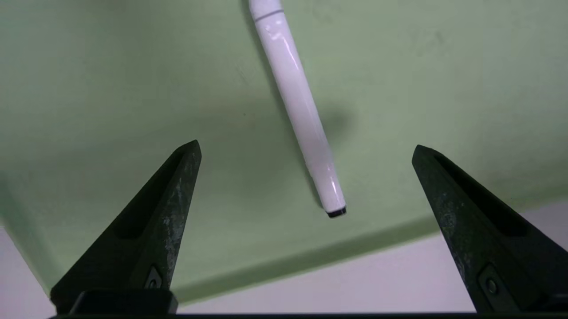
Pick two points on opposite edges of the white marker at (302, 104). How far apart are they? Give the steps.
True size ≈ 1.5 cm
Edge pixels: (286, 110), (313, 101)
Size in the image = sqrt((313 - 286)^2 + (110 - 101)^2) = 28 px
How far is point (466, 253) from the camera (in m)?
0.085
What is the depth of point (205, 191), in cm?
17.5
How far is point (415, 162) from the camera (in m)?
0.120
